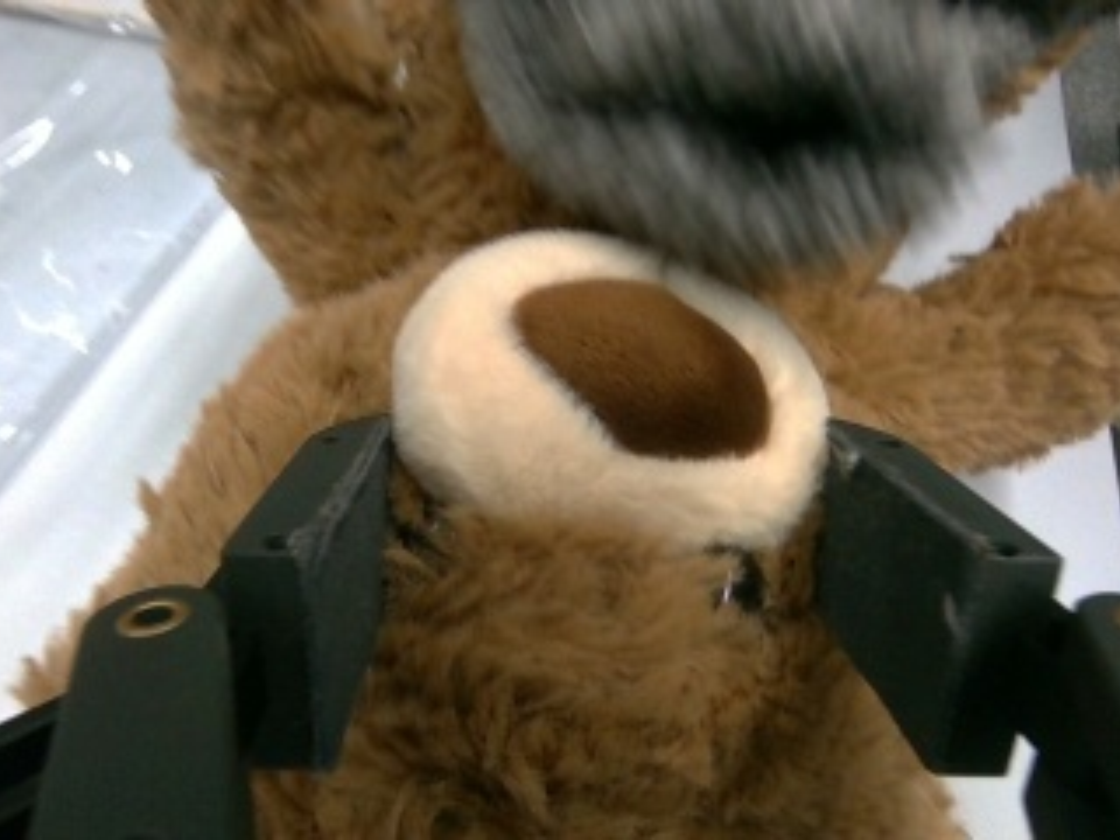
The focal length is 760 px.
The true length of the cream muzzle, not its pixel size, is 5.5cm.
